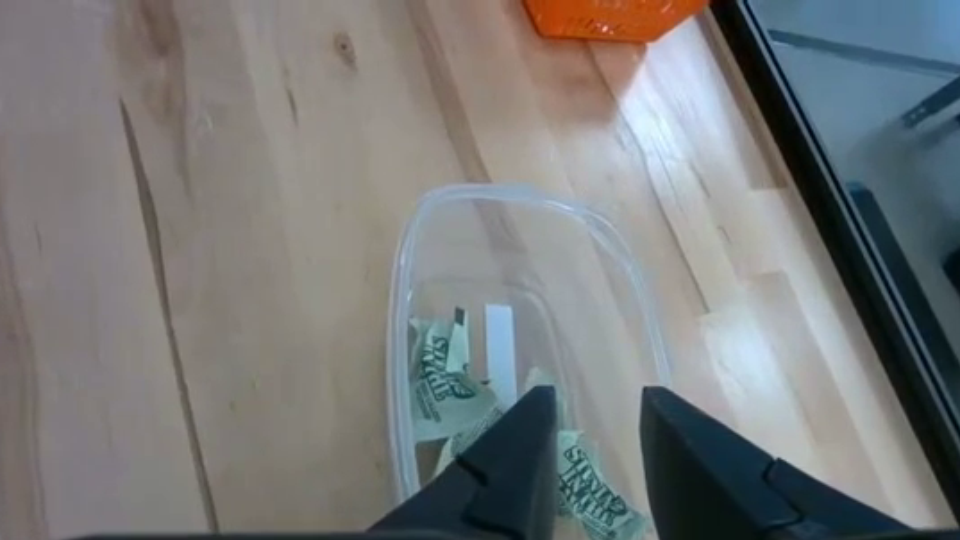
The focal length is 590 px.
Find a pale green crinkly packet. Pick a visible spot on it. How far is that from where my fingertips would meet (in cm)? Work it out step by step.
Where the fingertips would meet: at (614, 418), depth: about 10.9 cm
Pale green crinkly packet: at (614, 524), depth: about 19.3 cm
Ahead = object depth - fingertip depth = 19.3 - 10.9 = 8.4 cm
Right of the fingertips: about 0.8 cm
Down from the fingertips: about 5.0 cm
Total distance = sqrt(ahead^2 + right^2 + down^2) = sqrt(8.4^2 + 0.8^2 + 5.0^2) = 9.8 cm
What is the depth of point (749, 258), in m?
0.332
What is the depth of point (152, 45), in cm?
21.0
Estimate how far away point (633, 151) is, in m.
0.318
